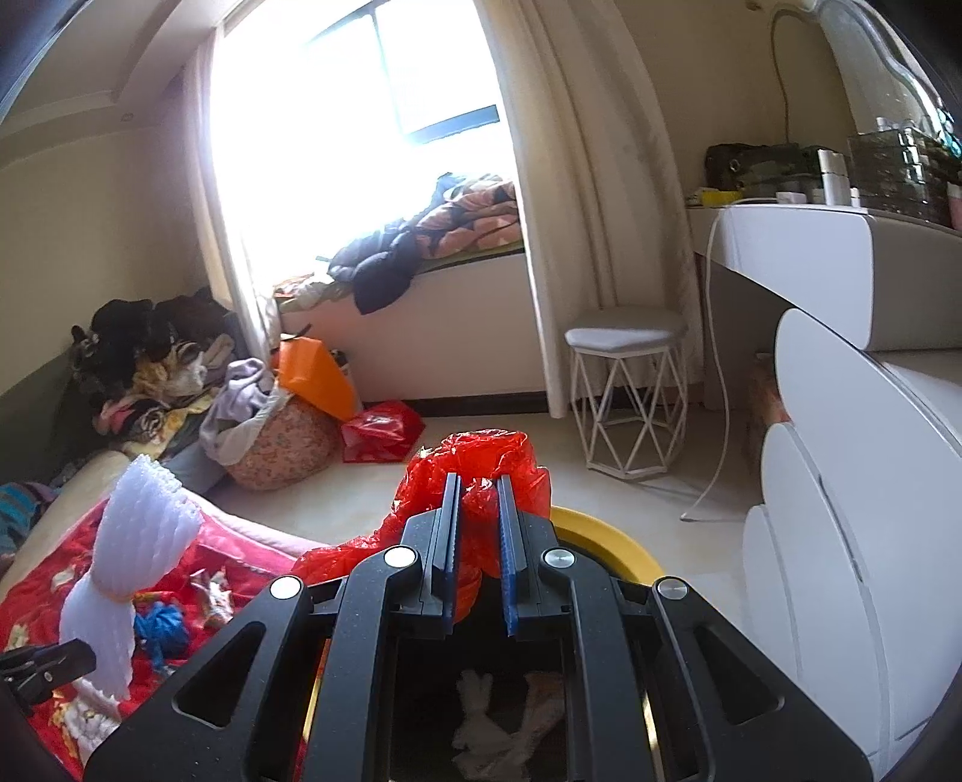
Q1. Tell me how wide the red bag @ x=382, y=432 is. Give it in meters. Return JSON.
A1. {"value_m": 0.35}

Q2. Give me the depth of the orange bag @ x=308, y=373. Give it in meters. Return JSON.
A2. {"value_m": 1.39}

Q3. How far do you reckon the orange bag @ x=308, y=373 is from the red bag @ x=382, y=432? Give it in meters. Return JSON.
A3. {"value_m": 0.39}

